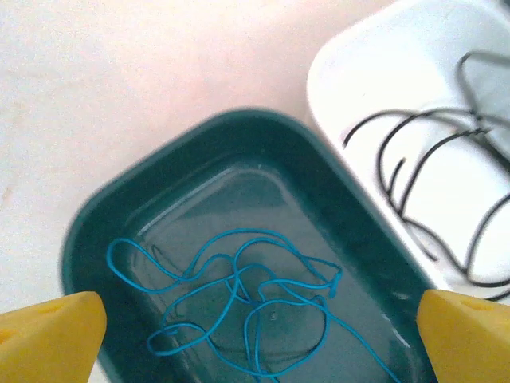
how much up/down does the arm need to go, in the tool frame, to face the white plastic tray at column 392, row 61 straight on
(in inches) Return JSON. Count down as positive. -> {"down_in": -2.2}
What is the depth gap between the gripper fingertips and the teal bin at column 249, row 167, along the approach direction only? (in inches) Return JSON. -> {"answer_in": 6.1}
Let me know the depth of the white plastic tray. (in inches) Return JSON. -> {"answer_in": 10.2}
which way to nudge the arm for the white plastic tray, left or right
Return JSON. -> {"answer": "right"}
